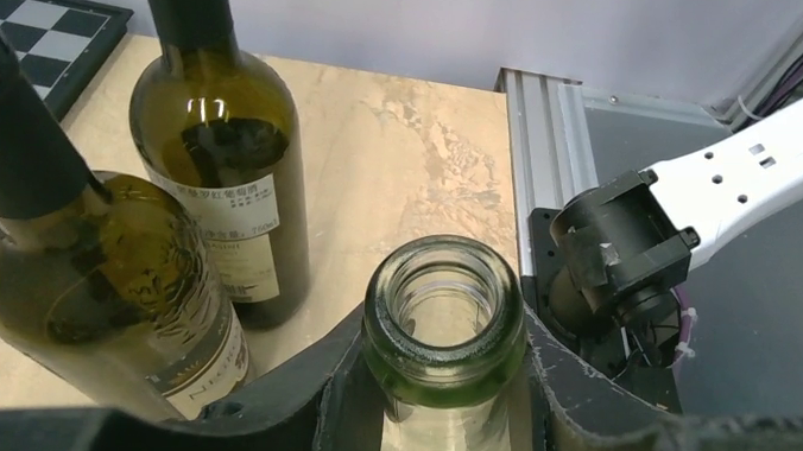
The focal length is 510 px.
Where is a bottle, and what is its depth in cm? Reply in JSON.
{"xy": [213, 109], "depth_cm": 21.6}
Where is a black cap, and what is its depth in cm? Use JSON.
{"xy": [182, 11], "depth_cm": 18.4}
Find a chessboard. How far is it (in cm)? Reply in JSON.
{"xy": [62, 30], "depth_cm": 46.3}
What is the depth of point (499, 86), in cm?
59.9
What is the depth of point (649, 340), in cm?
41.7
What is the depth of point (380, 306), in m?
0.091
